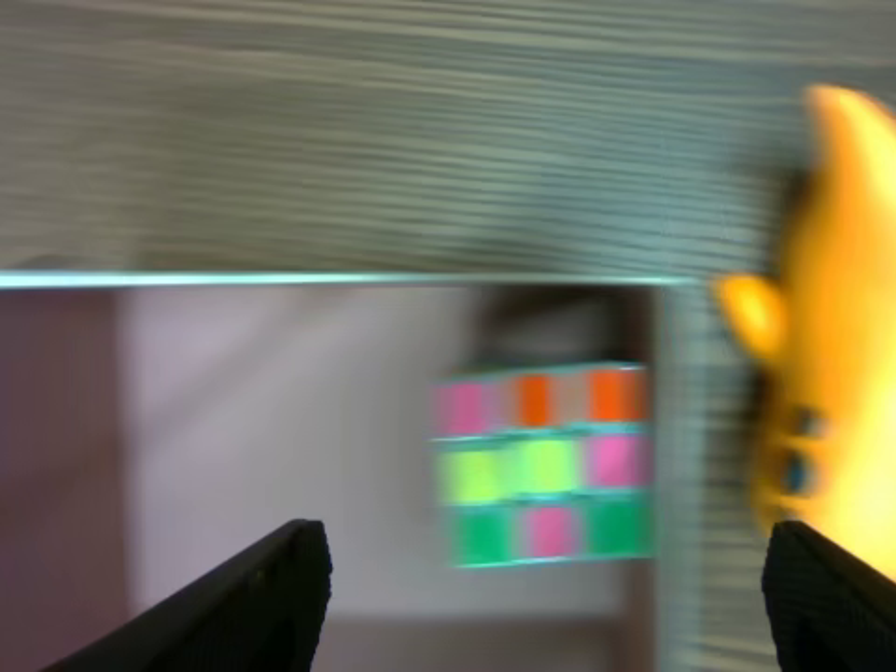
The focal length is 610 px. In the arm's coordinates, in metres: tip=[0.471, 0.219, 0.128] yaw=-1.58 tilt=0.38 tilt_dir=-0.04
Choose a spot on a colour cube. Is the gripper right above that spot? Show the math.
Colour cube: at (544, 447)
Where the gripper would land: (533, 443)
Error right in the image ≈ 0.003 m
Error up in the image ≈ -0.001 m
Image right, in the arm's axes = (cos(yaw), sin(yaw)) = (cos(-1.58), sin(-1.58)) = (-0.009, -1.000)
Image up, in the arm's axes = (-sin(yaw), cos(yaw)) = (1.000, -0.009)
Move = error right · image right + error up · image up = 0.003 · (-0.009, -1.000) + (-0.001) · (1.000, -0.009) = (-0.001, -0.003) m
Goal = tip + move = (0.471, 0.219) + (-0.001, -0.003) = (0.470, 0.216) m
Length of the move = √((-0.001)² + (-0.003)²) = 0.003 m
Lined up (within 0.02 m)? 0.003 < 0.02, so yes
